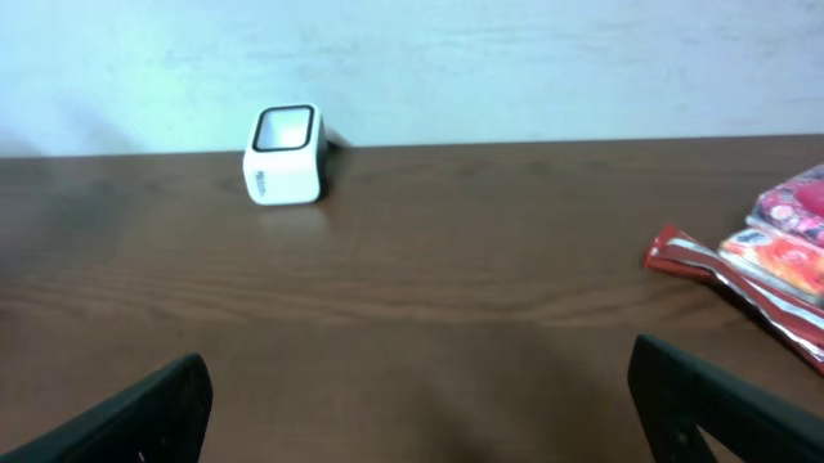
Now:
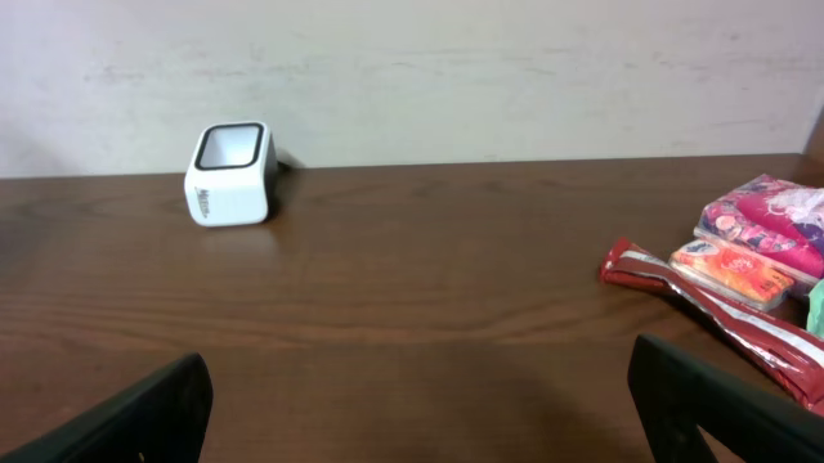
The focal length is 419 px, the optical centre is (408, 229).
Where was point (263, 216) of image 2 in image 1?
[315, 196]
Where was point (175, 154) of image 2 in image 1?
[232, 133]
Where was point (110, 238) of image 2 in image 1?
[178, 215]
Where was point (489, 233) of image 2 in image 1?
[534, 216]
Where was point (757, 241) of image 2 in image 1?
[815, 232]
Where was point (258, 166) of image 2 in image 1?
[310, 148]
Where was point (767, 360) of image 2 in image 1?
[814, 354]
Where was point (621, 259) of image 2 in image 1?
[667, 246]
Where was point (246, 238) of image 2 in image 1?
[300, 217]
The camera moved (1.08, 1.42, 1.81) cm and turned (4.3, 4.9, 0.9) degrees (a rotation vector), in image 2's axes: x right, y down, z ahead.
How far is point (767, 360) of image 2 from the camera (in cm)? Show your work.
Same point in image 1: (814, 354)
Lens distortion: small
With the camera's turn undone = (814, 354) rotated by (-4.3, -4.9, -0.9) degrees = (760, 372)
Shift in y = 372 - 360 = 12 px
Pixels from centre = 372 - 229 = 143 px
Depth = (focal length * move down - pixels from centre * move ahead) / shift = (419 * 1.42 - 143 * 1.81) / 12 = (594.98 - 258.83) / 12 = 336.15 / 12 = 28.0 cm
